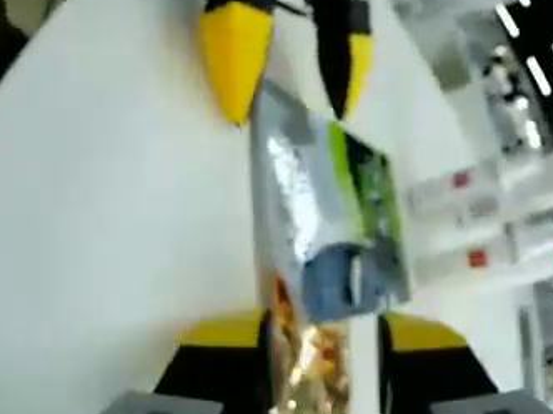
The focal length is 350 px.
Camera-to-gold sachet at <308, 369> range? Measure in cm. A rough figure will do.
14 cm
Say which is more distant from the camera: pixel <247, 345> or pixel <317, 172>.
pixel <317, 172>
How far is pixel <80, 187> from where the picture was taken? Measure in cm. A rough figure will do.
9 cm
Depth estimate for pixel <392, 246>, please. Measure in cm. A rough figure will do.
25 cm
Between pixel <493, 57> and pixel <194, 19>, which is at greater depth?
pixel <493, 57>
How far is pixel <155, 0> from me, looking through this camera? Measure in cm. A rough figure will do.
13 cm
